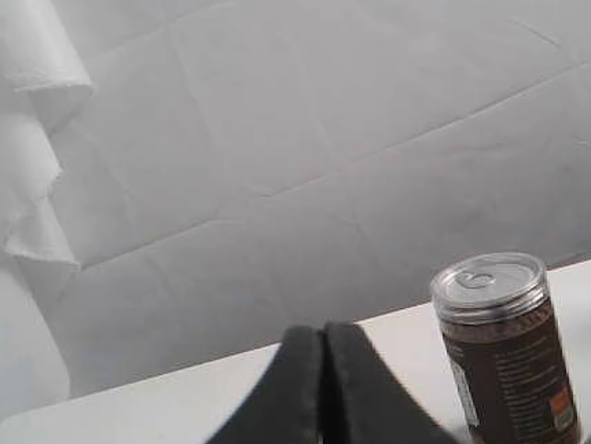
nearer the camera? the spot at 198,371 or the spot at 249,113 spot at 198,371
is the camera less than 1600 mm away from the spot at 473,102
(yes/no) Yes.
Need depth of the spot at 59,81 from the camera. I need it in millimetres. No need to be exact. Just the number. 664
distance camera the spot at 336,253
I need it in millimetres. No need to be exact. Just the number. 752
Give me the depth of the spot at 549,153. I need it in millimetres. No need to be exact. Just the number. 712
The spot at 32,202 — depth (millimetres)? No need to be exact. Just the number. 690
